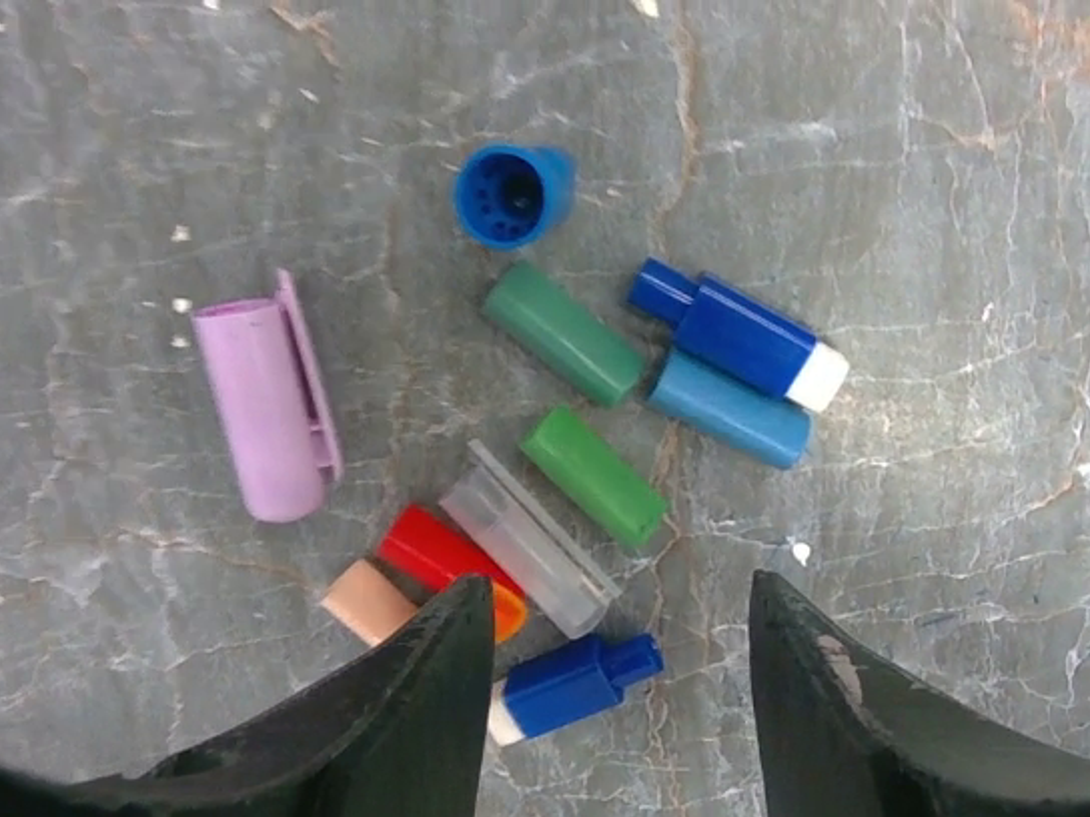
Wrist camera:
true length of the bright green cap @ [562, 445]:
0.031 m.
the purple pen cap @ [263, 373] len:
0.039 m.
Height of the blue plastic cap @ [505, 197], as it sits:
0.031 m.
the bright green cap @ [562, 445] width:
0.012 m.
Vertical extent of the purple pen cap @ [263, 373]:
0.022 m.
